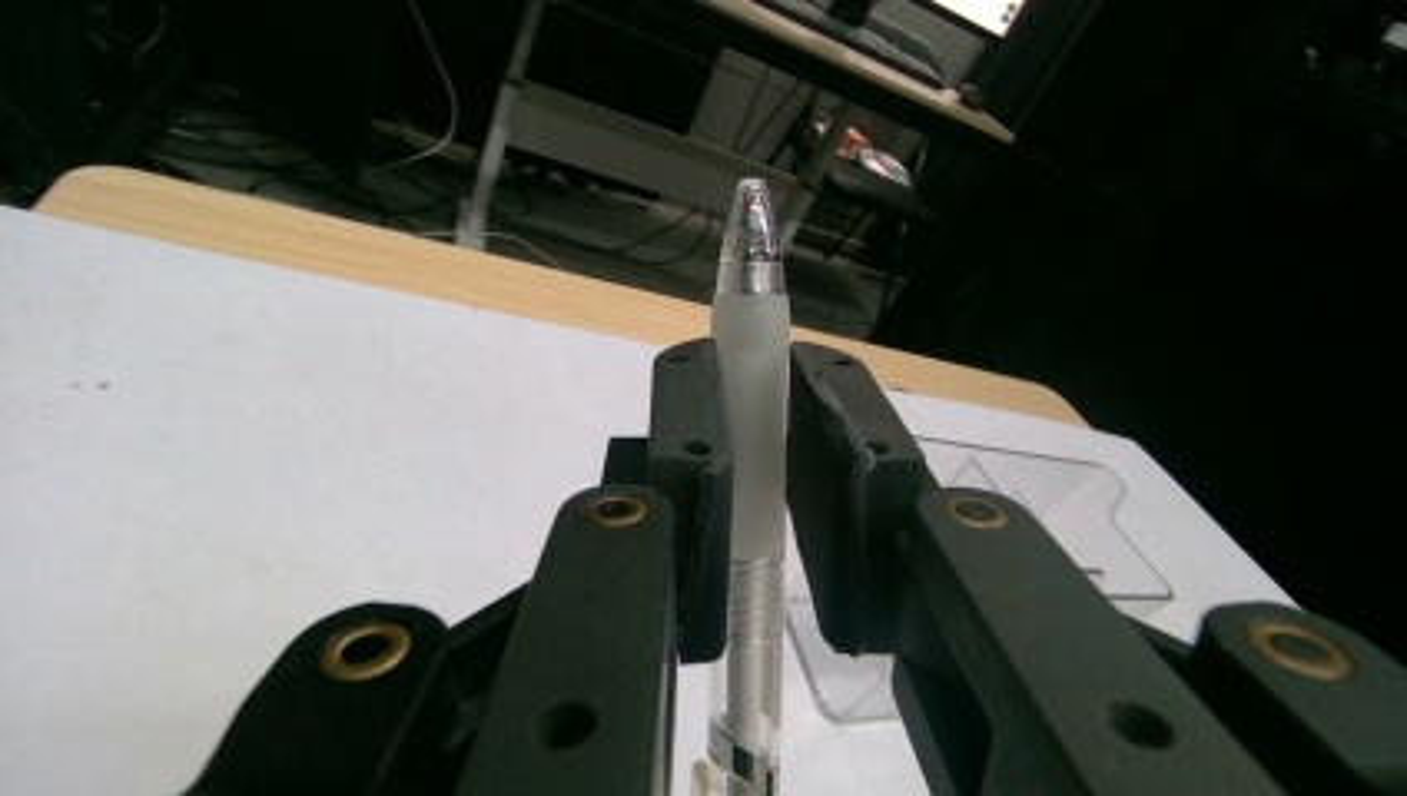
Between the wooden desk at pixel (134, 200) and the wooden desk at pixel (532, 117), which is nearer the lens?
The wooden desk at pixel (134, 200)
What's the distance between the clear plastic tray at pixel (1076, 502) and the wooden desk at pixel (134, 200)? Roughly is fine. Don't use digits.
Four hundred eighty-eight millimetres
